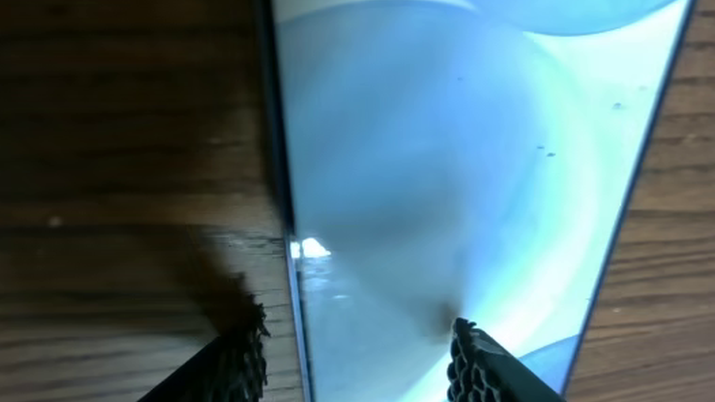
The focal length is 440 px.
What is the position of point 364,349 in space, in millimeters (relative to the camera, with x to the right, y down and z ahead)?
(2, 34, 103)

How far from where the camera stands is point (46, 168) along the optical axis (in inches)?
2.69

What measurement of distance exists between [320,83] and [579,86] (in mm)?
47

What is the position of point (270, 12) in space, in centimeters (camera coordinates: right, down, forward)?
(-1.3, -2.8, 6.5)

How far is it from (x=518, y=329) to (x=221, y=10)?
0.318ft

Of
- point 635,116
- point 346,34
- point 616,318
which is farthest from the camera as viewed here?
point 616,318

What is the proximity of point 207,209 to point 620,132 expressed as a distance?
0.266ft

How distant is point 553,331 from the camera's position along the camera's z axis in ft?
0.376

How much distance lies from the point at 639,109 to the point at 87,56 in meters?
0.098

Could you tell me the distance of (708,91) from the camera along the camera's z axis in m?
0.101

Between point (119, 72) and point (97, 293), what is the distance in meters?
0.042

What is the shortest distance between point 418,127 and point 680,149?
77 mm

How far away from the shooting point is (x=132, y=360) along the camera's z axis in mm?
93

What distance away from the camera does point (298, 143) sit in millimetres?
74

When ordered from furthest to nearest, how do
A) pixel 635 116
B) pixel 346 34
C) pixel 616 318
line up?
pixel 616 318 > pixel 635 116 > pixel 346 34

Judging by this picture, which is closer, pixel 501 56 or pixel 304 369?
pixel 501 56

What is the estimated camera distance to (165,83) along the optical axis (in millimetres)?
67

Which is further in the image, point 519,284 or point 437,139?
point 519,284

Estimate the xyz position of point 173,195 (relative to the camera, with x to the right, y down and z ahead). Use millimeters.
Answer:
(-32, -1, 77)

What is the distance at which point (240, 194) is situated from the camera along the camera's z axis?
0.080 metres

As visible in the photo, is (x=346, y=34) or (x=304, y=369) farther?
(x=304, y=369)

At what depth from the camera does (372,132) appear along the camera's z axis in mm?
75

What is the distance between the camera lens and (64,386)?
0.091 meters
